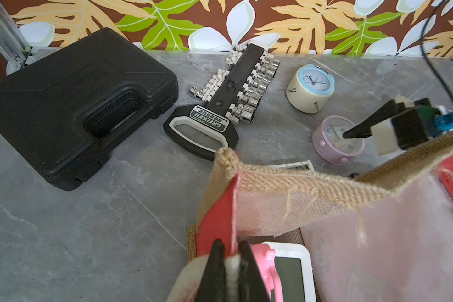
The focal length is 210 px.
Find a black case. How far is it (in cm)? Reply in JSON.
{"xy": [59, 108], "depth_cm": 30.0}
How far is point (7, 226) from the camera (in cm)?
27.6
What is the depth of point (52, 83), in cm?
32.0
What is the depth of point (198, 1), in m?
0.44
